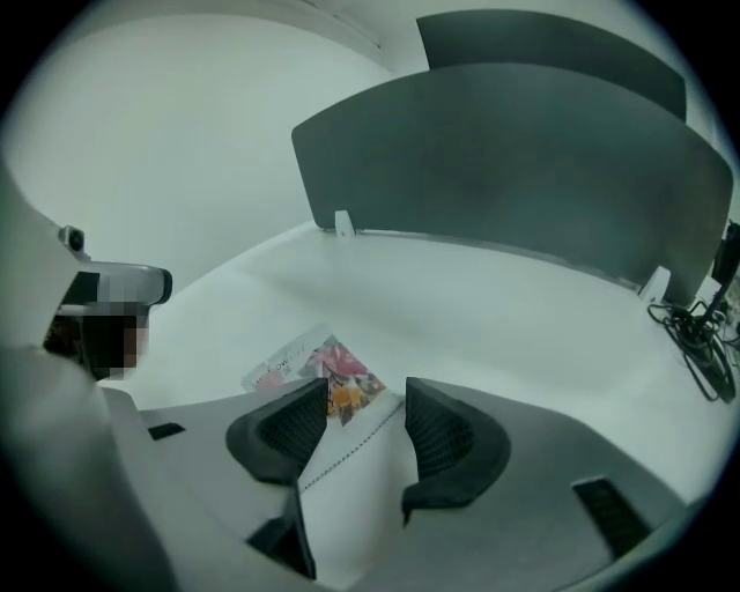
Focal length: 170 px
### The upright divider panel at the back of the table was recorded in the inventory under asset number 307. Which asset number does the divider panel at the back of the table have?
The divider panel's asset number is 307.

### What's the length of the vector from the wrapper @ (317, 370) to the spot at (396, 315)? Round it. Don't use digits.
Eight centimetres

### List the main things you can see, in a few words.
Gripper jaws, colourful packet, table, divider panels, cables.

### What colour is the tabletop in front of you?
The tabletop is white.

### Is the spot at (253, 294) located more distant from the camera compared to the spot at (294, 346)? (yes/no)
Yes

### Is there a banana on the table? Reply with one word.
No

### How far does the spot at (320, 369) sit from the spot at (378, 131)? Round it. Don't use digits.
Thirty-two centimetres

